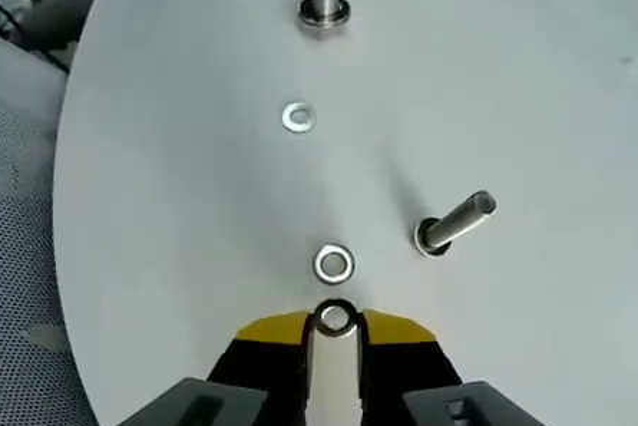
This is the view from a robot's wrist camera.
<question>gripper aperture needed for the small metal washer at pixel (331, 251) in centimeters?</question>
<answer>1.9 centimeters</answer>
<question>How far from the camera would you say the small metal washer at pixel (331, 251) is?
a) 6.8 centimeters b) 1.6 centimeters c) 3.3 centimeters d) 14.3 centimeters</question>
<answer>d)</answer>
